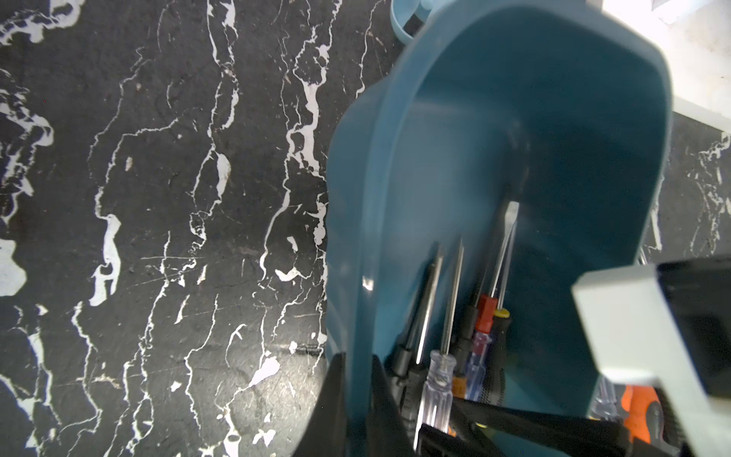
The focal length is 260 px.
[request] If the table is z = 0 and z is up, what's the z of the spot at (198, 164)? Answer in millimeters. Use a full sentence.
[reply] The spot at (198, 164) is 0 mm above the table.
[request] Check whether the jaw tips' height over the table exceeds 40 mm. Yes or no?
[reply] yes
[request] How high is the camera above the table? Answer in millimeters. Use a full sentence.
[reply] The camera is 186 mm above the table.
